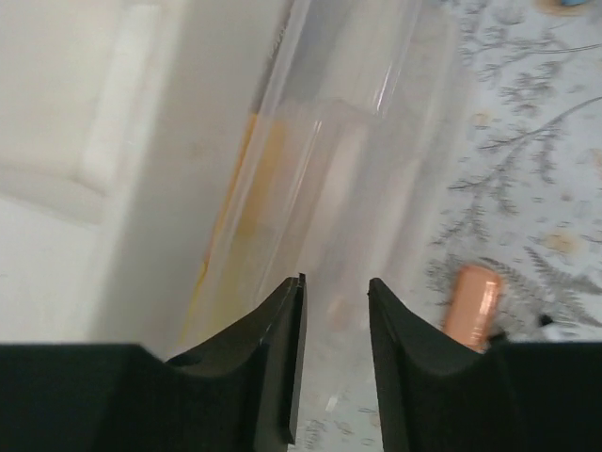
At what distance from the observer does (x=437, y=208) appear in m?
0.273

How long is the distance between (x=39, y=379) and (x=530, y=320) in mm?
261

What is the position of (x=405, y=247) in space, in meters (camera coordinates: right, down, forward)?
(0.075, 0.015, 0.283)

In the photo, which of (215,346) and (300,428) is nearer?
(215,346)

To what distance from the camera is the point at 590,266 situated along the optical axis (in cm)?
21.9

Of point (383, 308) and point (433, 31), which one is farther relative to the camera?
point (433, 31)

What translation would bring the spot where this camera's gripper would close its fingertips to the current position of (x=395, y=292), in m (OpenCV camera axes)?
(0.055, 0.027, 0.134)

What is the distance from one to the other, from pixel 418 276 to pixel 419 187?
62mm

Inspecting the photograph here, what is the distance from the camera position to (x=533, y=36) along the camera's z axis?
0.247 metres

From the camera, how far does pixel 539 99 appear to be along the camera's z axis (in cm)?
24.2

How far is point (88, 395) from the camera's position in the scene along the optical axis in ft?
0.108

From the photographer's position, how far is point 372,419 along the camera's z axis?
286 millimetres

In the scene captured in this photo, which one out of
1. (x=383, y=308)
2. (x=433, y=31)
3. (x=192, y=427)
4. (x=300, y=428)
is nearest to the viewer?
(x=192, y=427)

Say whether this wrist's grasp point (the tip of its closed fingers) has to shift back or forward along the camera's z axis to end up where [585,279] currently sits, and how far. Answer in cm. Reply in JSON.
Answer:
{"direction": "forward", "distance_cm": 7.1}

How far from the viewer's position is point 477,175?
260mm

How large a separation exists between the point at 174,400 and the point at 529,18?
30.4 centimetres

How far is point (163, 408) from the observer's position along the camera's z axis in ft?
0.132

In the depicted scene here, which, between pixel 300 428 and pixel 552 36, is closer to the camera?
pixel 552 36

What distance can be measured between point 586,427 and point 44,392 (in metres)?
0.042

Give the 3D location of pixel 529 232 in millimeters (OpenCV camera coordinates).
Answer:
(143, 4, 239)

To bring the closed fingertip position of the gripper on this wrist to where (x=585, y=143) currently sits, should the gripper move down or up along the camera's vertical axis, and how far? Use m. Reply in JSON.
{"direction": "up", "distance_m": 0.070}

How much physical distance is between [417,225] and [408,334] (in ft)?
0.669

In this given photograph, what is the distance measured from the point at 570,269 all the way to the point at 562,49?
137 millimetres

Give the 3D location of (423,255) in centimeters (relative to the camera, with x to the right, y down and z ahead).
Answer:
(8.6, 2.1, 27.6)

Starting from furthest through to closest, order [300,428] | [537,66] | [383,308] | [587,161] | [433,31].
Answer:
[300,428] → [433,31] → [537,66] → [587,161] → [383,308]

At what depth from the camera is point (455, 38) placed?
27.7cm

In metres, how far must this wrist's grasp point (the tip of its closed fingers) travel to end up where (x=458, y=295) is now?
0.134
